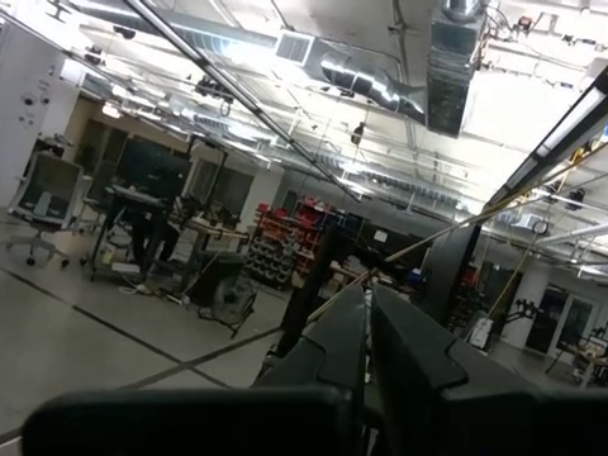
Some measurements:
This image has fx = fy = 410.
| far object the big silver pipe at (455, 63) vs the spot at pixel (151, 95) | The spot at pixel (151, 95). |
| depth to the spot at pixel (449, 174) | 4.59 m. |
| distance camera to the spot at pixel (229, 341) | 3.62 m. |
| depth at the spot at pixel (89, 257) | 3.97 m. |
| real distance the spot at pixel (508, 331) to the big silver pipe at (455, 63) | 3.18 m. |
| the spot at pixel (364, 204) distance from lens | 4.87 m. |
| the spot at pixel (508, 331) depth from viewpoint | 4.45 m. |
